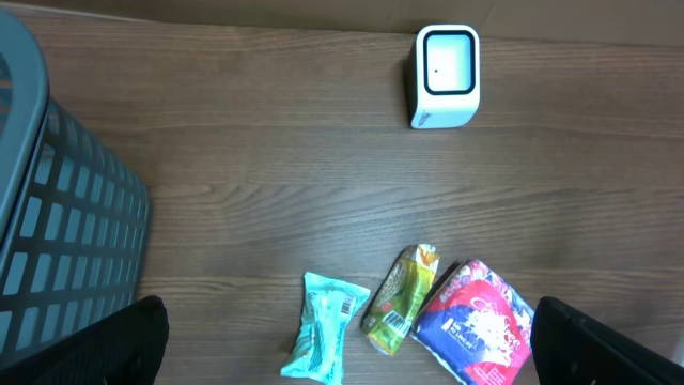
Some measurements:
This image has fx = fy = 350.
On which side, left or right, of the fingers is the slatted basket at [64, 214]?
Left, as far as I can tell.
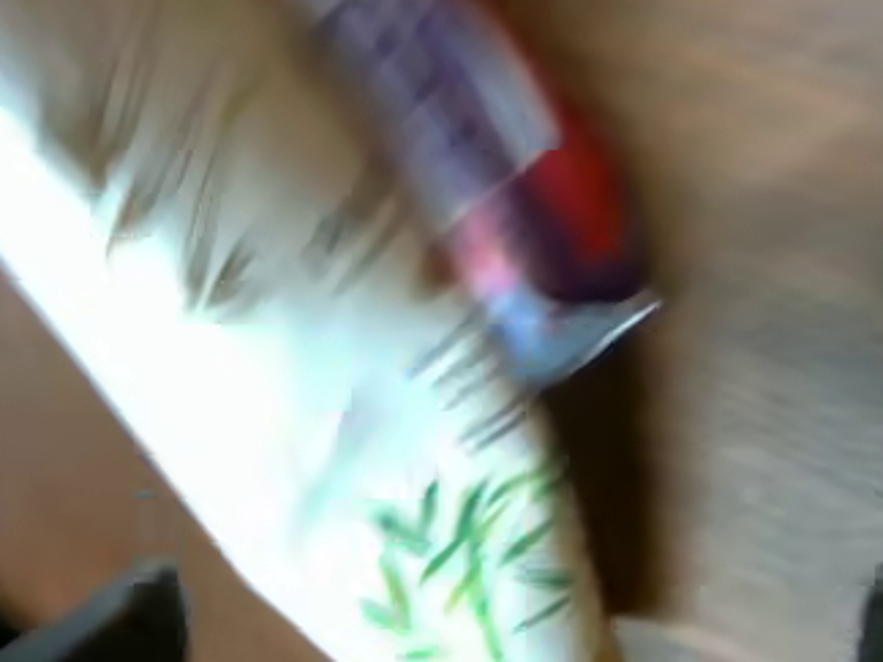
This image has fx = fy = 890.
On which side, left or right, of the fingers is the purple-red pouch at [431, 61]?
Left, as far as I can tell.
